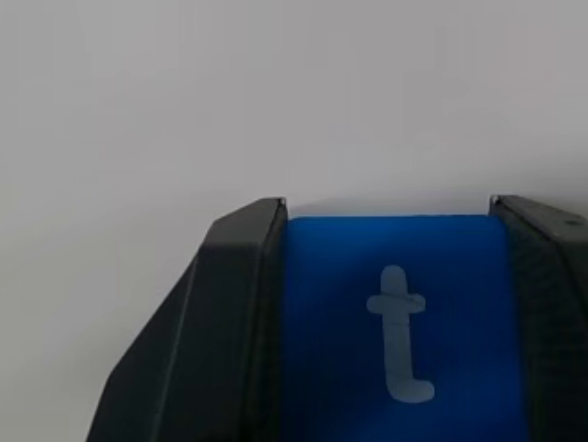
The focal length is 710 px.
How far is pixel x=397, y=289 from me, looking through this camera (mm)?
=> Around 92 mm.
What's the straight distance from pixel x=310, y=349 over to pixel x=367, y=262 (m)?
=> Around 0.013 m.
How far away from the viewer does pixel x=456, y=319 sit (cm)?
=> Around 9.0 cm.
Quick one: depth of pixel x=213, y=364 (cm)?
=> Around 6.5 cm.
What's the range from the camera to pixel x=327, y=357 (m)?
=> Around 0.091 m.
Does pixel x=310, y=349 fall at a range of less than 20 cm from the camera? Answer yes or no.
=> Yes.
